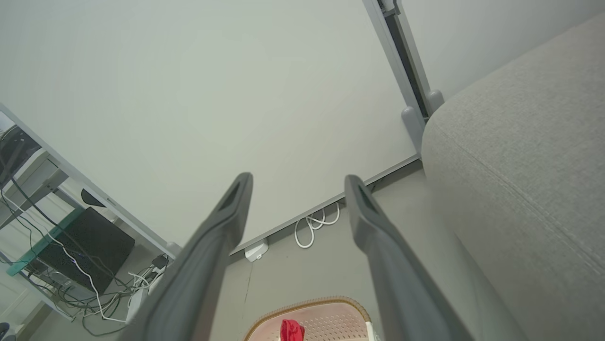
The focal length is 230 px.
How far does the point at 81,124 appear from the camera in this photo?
0.635 m

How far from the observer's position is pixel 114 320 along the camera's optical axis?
3.753 feet

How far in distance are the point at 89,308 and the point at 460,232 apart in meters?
2.067

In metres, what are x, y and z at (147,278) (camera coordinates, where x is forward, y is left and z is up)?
(1.229, 0.835, -0.597)

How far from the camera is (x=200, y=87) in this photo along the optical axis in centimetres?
60.3

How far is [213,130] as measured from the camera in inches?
26.10

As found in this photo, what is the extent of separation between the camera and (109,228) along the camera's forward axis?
1683 mm

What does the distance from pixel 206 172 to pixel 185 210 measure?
18.7 centimetres

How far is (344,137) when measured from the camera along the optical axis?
694 mm

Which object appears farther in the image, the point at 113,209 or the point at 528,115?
the point at 113,209

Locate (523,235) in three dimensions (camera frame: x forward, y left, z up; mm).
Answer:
(212, -214, -63)

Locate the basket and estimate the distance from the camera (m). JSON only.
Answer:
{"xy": [326, 317], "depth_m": 0.475}

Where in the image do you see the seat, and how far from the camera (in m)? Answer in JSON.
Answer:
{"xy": [524, 166], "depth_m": 0.227}

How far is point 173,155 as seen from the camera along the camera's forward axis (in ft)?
2.284

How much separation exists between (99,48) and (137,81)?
4.30 inches

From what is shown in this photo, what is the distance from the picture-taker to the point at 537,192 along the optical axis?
0.206 m

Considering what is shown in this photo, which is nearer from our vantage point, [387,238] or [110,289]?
[387,238]

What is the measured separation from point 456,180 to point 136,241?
7.302 feet

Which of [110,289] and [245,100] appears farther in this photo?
[110,289]
